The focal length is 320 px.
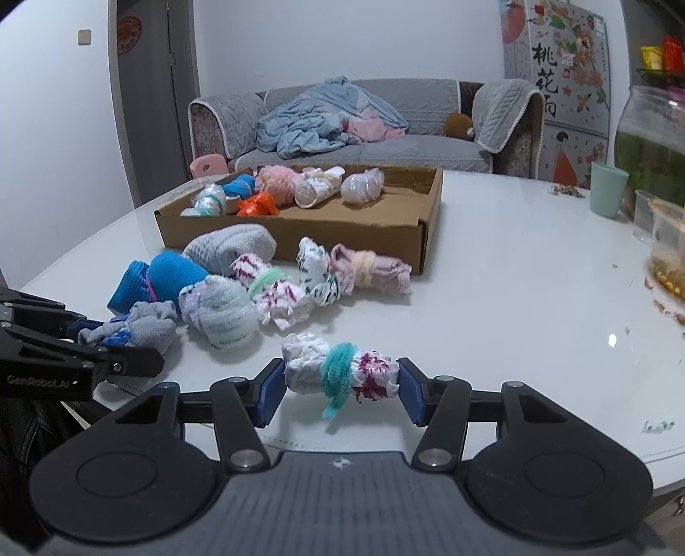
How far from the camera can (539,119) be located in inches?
36.95

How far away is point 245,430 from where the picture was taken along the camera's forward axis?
0.068 meters

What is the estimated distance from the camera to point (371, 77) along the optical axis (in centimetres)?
155.5

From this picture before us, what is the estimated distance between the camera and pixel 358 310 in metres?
0.228

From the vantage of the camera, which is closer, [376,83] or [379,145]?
[379,145]

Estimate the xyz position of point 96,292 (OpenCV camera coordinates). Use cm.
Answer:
(-27.4, -0.1, 28.0)

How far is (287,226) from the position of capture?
27.2cm

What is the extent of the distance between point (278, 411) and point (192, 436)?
4.9cm

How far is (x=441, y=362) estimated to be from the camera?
178mm

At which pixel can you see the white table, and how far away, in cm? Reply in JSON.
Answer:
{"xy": [513, 278], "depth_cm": 24.7}

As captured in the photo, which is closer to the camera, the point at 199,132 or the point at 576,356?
the point at 576,356

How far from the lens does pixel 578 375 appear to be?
0.151 meters

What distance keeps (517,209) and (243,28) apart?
214.6 centimetres

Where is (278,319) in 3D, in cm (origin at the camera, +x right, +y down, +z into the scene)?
(-4.0, 1.7, 20.6)

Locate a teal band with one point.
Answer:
[340,368]

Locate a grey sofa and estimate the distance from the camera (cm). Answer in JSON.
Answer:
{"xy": [424, 148], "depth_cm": 121.7}

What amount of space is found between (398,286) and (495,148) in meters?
1.148

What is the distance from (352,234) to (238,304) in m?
0.112

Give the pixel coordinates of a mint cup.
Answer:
(608, 188)

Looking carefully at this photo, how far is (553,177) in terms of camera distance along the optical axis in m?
1.225

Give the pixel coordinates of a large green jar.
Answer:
(650, 140)

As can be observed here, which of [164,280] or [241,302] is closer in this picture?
[241,302]
